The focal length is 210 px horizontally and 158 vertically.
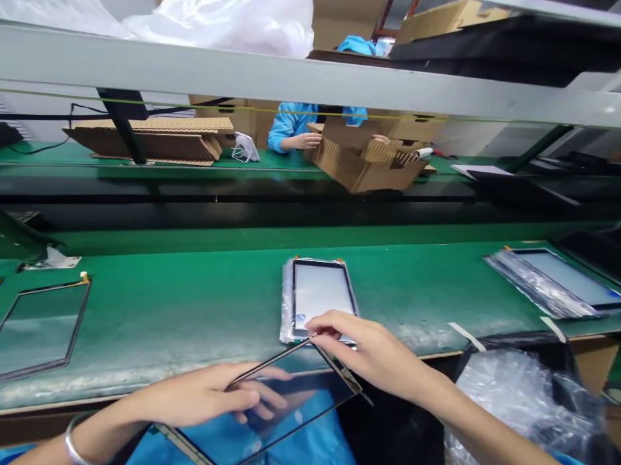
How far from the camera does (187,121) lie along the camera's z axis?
2.829 feet

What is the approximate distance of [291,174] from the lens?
3.782 ft

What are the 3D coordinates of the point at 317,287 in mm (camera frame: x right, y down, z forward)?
(11, 149, 444)

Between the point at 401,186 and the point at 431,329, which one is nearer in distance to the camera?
the point at 431,329

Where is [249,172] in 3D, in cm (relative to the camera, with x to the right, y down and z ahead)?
(-32.5, -42.0, 109.7)

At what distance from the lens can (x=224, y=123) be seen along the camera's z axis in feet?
3.073

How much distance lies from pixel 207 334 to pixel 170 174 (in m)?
0.942

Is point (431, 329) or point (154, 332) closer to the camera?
point (154, 332)

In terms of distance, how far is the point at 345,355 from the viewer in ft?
0.721

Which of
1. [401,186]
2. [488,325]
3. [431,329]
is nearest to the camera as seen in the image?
[431,329]

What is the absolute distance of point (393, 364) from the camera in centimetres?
20.8

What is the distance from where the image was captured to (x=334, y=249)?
0.617 metres

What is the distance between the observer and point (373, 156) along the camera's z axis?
1115 millimetres

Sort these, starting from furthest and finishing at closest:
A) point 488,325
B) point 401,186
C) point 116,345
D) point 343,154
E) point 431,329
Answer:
point 401,186 → point 343,154 → point 488,325 → point 431,329 → point 116,345

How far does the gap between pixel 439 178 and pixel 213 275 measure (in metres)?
1.398

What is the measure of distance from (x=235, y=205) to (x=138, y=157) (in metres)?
0.598

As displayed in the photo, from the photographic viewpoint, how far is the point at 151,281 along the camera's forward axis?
411mm

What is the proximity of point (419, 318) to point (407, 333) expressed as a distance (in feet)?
0.184

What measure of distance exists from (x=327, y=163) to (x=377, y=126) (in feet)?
1.832

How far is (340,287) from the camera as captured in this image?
0.459 metres

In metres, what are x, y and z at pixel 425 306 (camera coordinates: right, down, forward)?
(0.254, 0.223, 0.537)

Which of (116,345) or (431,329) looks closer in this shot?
(116,345)

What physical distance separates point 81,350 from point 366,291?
1.848 ft
